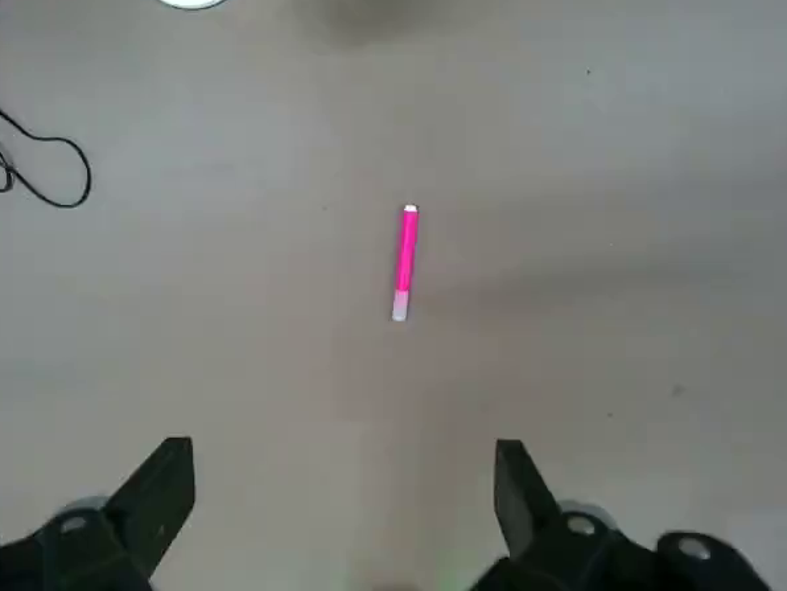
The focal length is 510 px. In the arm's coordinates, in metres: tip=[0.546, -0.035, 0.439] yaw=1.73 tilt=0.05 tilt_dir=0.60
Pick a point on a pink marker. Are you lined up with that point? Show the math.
Pink marker: at (412, 214)
Where the gripper would land: (365, 259)
Offset right in the picture ≈ 0.053 m
Offset up in the picture ≈ 0.051 m
Picture right, in the arm's axes = (cos(yaw), sin(yaw)) = (cos(1.73), sin(1.73)) = (-0.159, 0.987)
Picture up, in the arm's axes = (-sin(yaw), cos(yaw)) = (-0.987, -0.159)
Move = offset right * picture right + offset up * picture up = 0.053 * (-0.159, 0.987) + 0.051 * (-0.987, -0.159) = (-0.059, 0.044) m
Target = tip + move = (0.546, -0.035) + (-0.059, 0.044) = (0.487, 0.009) m
Length of the move = sqrt((-0.059)^2 + 0.044^2) = 0.074 m
Lined up (within 0.02 m)? 0.074 >= 0.02, so no
